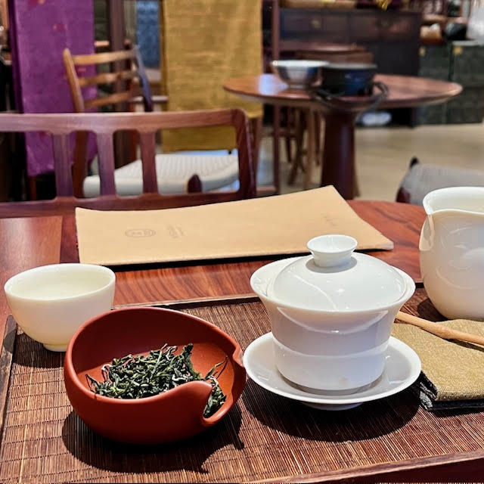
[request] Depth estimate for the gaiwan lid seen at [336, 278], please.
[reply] 0.621 meters.
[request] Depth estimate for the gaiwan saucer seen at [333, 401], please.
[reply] 0.617 meters.
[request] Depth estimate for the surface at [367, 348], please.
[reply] 0.623 meters.
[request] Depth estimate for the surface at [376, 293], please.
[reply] 0.617 meters.
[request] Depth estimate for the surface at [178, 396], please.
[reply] 0.583 meters.
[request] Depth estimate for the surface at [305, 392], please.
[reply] 0.637 meters.
